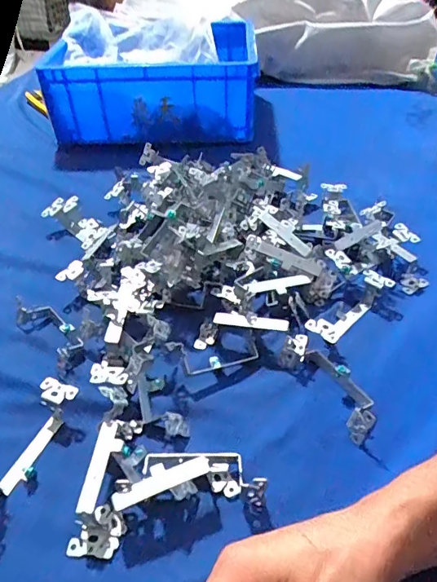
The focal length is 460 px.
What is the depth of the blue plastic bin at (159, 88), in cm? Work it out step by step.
Edge pixels: (37, 78), (257, 74)
Actual span ≈ 38.7 cm
Span in the image = √((257 − 37)² + (78 − 74)²) = 220 px
Depth = focal length × actual span ÷ span in the image = 460 × 38.7 ÷ 220 = 80.9 cm
